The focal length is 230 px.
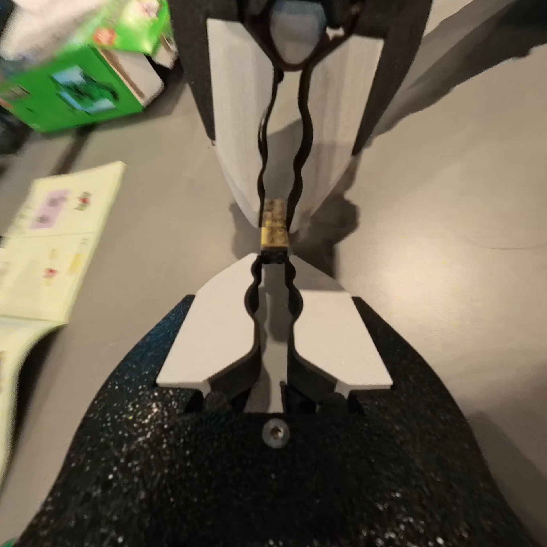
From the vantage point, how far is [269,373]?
0.152 m

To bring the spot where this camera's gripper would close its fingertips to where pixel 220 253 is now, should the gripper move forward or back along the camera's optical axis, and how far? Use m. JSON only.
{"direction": "forward", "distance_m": 0.053}

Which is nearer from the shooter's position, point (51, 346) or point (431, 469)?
point (431, 469)

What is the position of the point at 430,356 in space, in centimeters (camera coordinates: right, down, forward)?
(8.7, 4.6, 12.7)

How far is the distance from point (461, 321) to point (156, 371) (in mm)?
152

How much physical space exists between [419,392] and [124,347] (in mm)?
217

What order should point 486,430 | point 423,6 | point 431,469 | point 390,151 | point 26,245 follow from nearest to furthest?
point 431,469, point 423,6, point 486,430, point 390,151, point 26,245

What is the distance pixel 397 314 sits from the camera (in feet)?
0.457

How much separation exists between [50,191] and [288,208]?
1.258ft

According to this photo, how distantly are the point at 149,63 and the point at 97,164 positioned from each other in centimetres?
14.7

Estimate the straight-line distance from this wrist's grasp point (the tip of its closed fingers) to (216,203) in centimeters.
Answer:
10.9

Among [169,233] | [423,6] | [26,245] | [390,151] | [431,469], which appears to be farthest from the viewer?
[26,245]

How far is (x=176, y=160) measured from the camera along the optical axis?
262 mm

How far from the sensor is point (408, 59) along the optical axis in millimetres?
91

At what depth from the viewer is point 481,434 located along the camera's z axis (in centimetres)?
11.0

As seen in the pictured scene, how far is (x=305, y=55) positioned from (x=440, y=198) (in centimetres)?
11.9

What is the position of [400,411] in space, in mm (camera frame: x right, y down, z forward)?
(32, 34, 57)

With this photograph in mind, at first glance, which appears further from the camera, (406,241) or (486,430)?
(406,241)

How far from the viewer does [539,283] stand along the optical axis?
123mm

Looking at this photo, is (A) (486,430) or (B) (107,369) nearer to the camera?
(A) (486,430)

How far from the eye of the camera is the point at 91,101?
0.318 metres

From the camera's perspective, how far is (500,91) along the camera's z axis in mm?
166

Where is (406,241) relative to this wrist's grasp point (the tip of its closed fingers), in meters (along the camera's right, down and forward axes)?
(0.088, -0.012, 0.008)

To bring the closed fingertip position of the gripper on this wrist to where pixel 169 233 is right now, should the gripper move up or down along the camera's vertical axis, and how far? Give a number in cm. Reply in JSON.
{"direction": "up", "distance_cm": 3.0}

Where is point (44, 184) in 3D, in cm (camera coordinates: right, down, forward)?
(-34.0, -13.2, 34.0)

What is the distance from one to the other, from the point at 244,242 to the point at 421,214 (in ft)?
0.429

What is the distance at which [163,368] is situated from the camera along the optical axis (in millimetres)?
67
